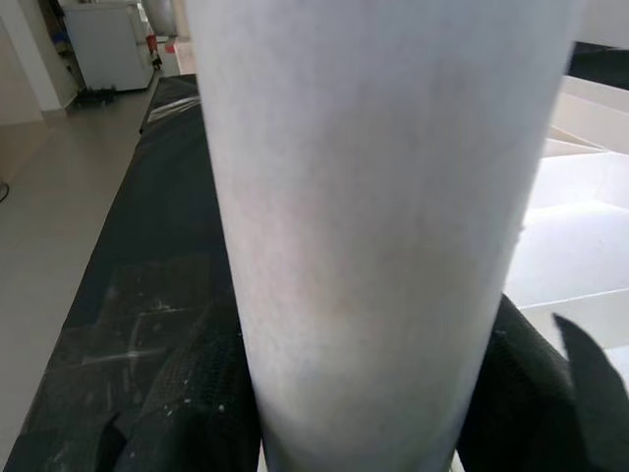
[INFO] point column 137, row 321 compared to point column 267, row 374, nearer: Point column 267, row 374
[INFO] line length point column 462, row 101 to point column 267, row 374: 4.6 centimetres
[INFO] depth to point column 127, row 265: 28.7 centimetres
[INFO] distance camera to point column 56, row 432: 18.7 centimetres
[INFO] straight-line distance point column 127, row 265 to point column 56, row 432: 12.3 centimetres
